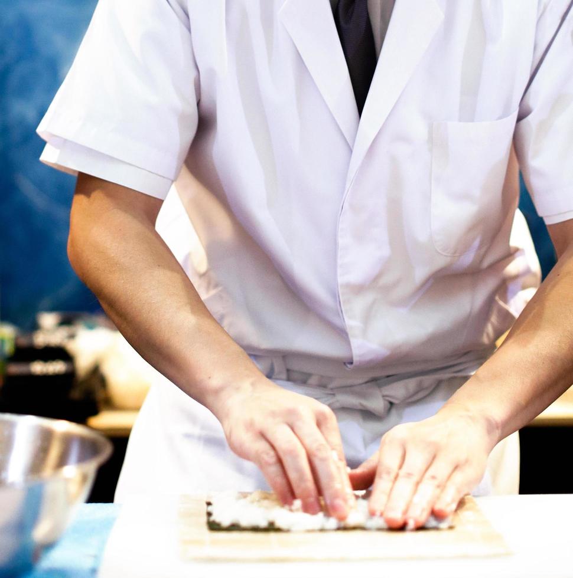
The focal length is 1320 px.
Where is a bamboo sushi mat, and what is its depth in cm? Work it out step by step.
Pixel: (339, 541)
Endpoints: (181, 541), (504, 541)
Size in pixels = 504 − 181 = 323 px
True size ≈ 25.9 cm
Depth = focal length × true size ÷ size in pixels = 1320 × 25.9 ÷ 323 = 105.8 cm
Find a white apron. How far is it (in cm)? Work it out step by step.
Pixel: (354, 403)
Endpoints: (127, 450), (517, 436)
Size in pixels = √((517 − 127)² + (450 − 436)²) = 390 px
True size ≈ 40.9 cm
Depth = focal length × true size ÷ size in pixels = 1320 × 40.9 ÷ 390 = 138.4 cm
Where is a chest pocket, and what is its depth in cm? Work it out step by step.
Pixel: (468, 181)
Endpoints: (455, 255), (479, 122)
Size in pixels = √((479 − 455)² + (255 − 122)²) = 135 px
True size ≈ 13.6 cm
Depth = focal length × true size ÷ size in pixels = 1320 × 13.6 ÷ 135 = 133.0 cm
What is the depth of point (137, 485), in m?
1.38
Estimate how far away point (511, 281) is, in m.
1.46
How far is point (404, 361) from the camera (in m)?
1.38
